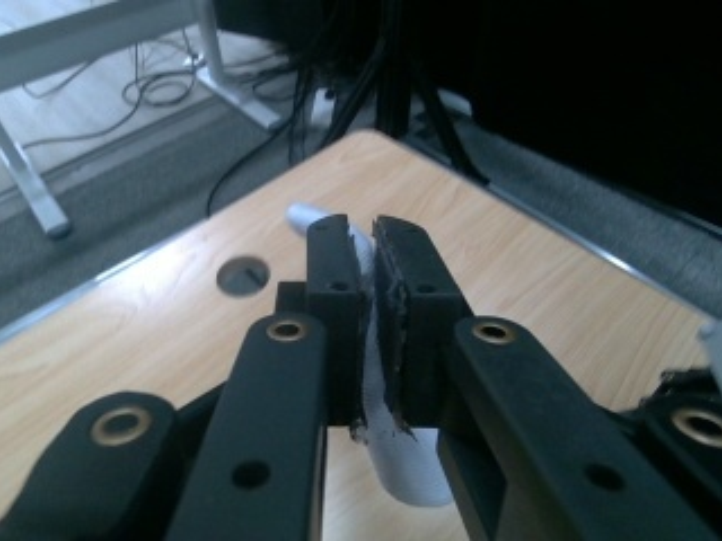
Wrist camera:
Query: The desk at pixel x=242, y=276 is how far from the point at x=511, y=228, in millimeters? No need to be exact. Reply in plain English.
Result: The point at x=511, y=228 and the desk at pixel x=242, y=276 sit about 266 mm from each other.
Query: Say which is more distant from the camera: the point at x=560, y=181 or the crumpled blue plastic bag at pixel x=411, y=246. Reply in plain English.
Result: I don't see any crumpled blue plastic bag in this image.
